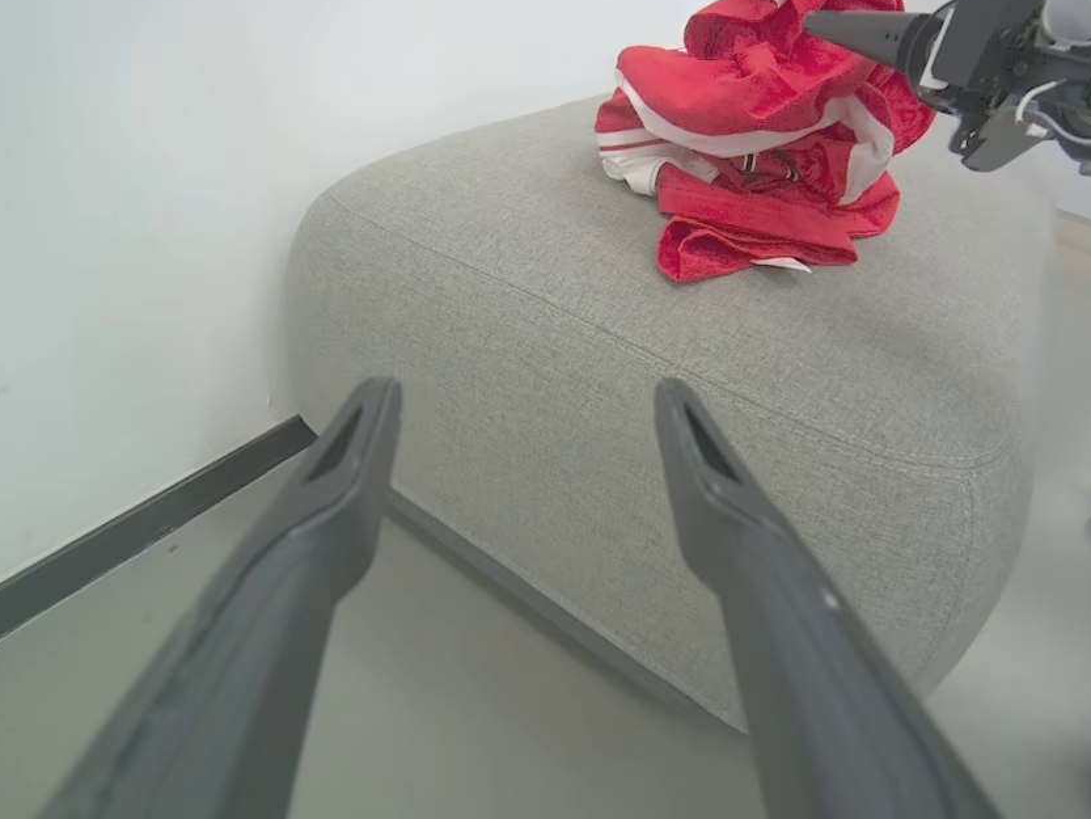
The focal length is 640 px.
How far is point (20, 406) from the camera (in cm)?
45.6
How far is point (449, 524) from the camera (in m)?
0.518
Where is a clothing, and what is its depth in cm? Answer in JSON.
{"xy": [768, 98], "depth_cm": 37.9}
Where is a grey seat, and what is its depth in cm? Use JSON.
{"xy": [624, 308], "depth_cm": 39.6}
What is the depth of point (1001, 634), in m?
0.614
